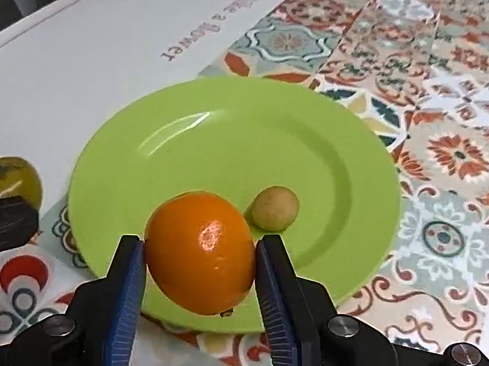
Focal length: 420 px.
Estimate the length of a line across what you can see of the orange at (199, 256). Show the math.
Physical size ≈ 3.6 cm
Edge pixels: (199, 191), (199, 315)
Size in pixels = 315 - 191 = 124 px
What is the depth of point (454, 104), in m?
0.348
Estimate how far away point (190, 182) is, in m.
0.290
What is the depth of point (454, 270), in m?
0.223
